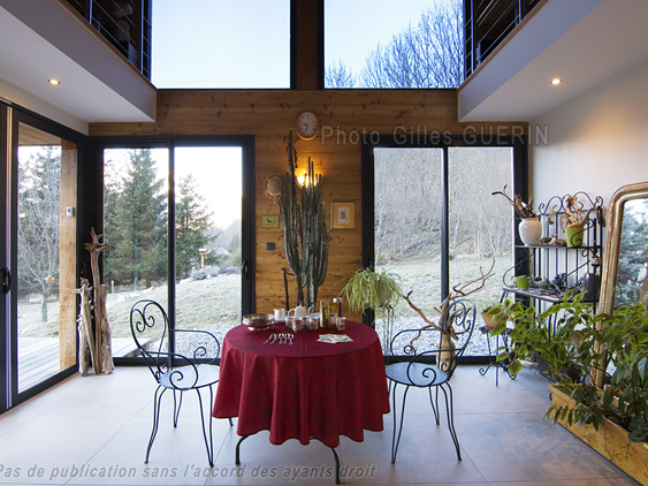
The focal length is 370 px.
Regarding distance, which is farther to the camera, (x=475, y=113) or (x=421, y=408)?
(x=475, y=113)

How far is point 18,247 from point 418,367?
10.8ft

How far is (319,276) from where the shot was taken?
111 inches

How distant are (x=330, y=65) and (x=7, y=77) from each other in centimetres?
278

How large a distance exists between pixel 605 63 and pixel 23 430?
4.82 m

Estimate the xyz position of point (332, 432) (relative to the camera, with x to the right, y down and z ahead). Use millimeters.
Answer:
(41, 978, 1895)

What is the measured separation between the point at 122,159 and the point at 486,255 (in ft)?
13.0

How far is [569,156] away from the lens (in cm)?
331

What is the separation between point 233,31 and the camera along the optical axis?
12.9ft

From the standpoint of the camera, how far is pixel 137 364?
382 centimetres

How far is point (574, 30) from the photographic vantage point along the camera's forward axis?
2.20 metres

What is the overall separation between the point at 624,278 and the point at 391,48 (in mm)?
3030

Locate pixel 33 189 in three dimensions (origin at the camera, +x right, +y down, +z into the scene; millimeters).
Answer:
(-2532, -467, 3175)

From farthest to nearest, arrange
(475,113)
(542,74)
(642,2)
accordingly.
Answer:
(475,113), (542,74), (642,2)

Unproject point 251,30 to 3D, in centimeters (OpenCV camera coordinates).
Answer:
(-78, -228, 392)

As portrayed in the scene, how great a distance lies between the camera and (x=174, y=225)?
383 centimetres

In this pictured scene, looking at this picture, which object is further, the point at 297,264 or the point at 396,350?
the point at 396,350

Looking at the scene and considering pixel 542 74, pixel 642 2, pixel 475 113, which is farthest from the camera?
pixel 475 113

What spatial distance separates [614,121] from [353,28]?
2.59m

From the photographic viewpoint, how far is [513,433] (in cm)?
253

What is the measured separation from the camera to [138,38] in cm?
374

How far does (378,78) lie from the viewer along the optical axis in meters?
3.89

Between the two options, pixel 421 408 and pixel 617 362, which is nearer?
pixel 617 362
